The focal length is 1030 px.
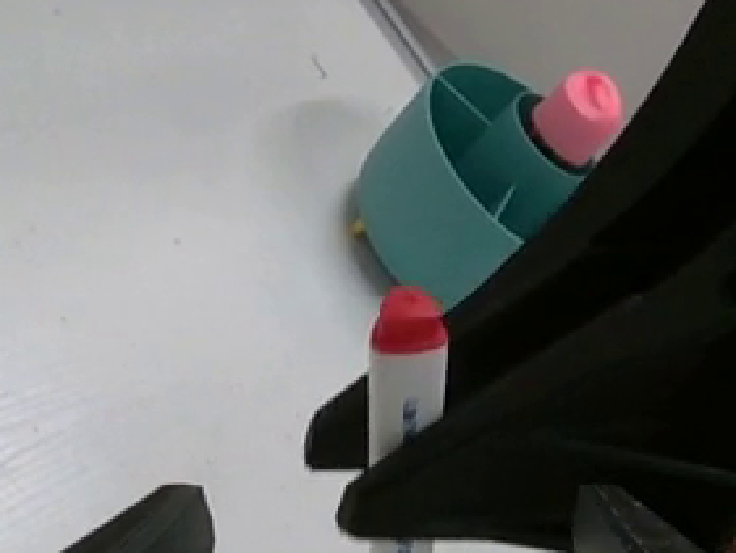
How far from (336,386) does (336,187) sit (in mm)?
149

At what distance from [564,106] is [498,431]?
0.415m

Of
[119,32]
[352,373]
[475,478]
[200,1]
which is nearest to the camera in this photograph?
[475,478]

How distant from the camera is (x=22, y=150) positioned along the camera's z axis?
1.717 feet

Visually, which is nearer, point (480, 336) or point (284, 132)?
point (480, 336)

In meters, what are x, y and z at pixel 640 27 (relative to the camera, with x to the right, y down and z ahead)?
(0.199, -0.180, 0.760)

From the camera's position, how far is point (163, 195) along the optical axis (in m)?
0.559

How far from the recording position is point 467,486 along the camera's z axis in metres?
0.180

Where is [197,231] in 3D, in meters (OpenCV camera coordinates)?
(-0.090, -0.022, 0.559)

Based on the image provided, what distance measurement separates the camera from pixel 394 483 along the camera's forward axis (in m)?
0.175

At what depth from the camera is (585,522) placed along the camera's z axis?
5.30 inches

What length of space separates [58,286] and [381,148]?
0.213m

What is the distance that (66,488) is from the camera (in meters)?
0.431

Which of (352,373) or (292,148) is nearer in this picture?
(352,373)

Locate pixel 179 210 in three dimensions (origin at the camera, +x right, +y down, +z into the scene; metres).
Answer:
(-0.100, -0.033, 0.561)

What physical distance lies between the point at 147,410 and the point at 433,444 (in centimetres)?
32.2

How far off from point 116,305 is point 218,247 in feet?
0.260

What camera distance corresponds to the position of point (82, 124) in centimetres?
55.6

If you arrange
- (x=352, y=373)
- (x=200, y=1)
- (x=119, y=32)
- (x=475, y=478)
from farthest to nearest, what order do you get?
(x=200, y=1) → (x=119, y=32) → (x=352, y=373) → (x=475, y=478)

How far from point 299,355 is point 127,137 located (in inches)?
5.87

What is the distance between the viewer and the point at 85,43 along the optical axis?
1.943ft

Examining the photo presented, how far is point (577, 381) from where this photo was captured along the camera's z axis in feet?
0.575
